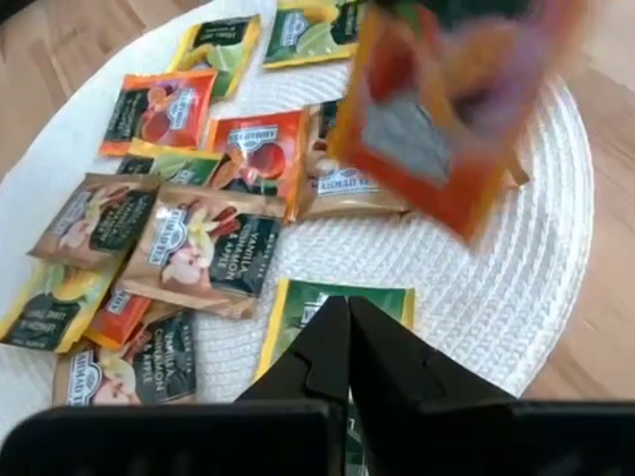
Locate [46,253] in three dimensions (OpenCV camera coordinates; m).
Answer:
(-0.162, 0.009, 0.251)

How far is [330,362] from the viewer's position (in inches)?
2.73

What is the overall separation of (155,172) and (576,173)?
22.6cm

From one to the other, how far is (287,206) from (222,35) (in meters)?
0.17

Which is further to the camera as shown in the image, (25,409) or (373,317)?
(25,409)

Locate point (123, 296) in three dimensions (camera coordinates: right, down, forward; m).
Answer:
(-0.101, 0.031, 0.220)

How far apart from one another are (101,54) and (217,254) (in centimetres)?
25.9

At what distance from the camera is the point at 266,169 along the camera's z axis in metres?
0.24

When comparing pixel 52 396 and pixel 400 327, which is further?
pixel 52 396

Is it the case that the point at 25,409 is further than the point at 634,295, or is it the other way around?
the point at 25,409

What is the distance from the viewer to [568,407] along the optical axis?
0.04 metres

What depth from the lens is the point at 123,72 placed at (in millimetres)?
333

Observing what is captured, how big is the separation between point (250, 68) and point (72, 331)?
0.651 feet

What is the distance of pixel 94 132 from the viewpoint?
1.005ft

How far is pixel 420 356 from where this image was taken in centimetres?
7.2

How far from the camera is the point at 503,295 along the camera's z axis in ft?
0.57

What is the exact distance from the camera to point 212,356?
190mm
